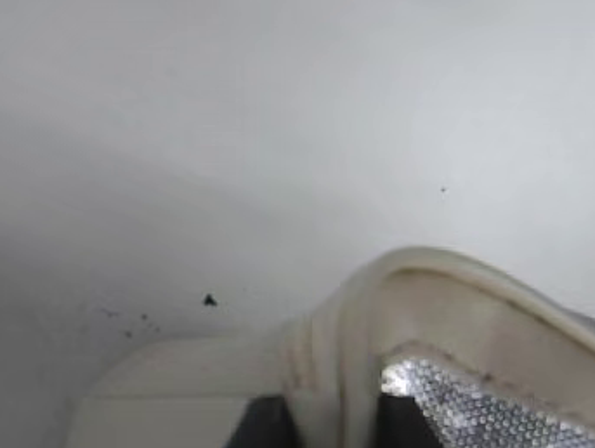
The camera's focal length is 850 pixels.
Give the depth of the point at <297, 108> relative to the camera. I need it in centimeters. I'd say 26.6 cm.
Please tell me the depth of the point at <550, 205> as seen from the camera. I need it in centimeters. 29.8 cm.
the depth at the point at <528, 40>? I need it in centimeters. The depth is 30.7 cm.
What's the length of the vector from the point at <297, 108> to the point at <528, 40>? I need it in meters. About 0.097 m, straight-line.
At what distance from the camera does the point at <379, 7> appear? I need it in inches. That's 11.2 in.
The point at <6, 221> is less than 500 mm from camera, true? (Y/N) Y
